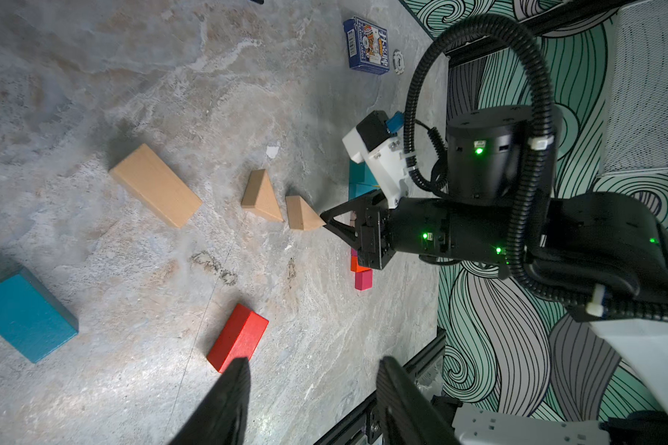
<question>Which direction, left or right as seen by the camera, moves the wooden block near (149, 180) horizontally farther from the small teal block near (18, 308)?
A. left B. right</question>
<answer>B</answer>
<question>If a tape measure were stretched from the wooden block near (149, 180) to the small teal block near (18, 308), which way would it unroll in the image, right or left?
A. right B. left</question>
<answer>B</answer>
